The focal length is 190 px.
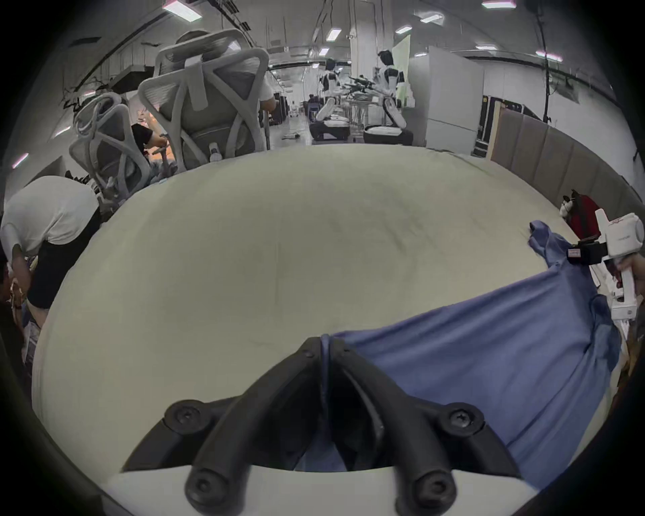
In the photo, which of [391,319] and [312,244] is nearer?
[391,319]

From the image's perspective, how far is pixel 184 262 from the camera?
23.7cm

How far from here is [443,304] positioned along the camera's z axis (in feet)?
0.572

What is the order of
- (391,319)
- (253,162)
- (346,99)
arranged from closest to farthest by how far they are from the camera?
(391,319)
(253,162)
(346,99)

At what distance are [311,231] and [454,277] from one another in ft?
0.656

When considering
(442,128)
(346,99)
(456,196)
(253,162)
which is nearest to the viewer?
(456,196)

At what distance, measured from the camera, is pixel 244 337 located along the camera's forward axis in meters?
0.160

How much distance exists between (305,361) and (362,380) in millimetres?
30

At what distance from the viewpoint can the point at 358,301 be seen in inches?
7.29

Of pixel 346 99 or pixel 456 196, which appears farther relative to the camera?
pixel 346 99

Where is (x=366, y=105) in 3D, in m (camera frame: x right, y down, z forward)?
(0.749, -2.671, 2.592)

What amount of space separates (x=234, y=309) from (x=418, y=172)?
527 mm

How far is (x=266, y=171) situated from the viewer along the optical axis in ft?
1.576

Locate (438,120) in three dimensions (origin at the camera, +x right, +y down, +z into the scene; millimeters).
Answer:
(1690, -2024, 1970)

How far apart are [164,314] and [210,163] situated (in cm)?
76.1

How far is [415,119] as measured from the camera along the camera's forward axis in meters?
2.310

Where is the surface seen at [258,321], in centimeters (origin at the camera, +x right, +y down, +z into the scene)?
(-6.3, 6.2, 17.2)

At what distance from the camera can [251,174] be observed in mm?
473

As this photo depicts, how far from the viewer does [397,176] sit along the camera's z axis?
0.421m

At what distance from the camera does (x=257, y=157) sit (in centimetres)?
62.2

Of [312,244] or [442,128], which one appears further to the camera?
[442,128]

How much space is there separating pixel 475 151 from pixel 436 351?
3868 millimetres

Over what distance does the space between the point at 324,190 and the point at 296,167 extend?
7.20 inches
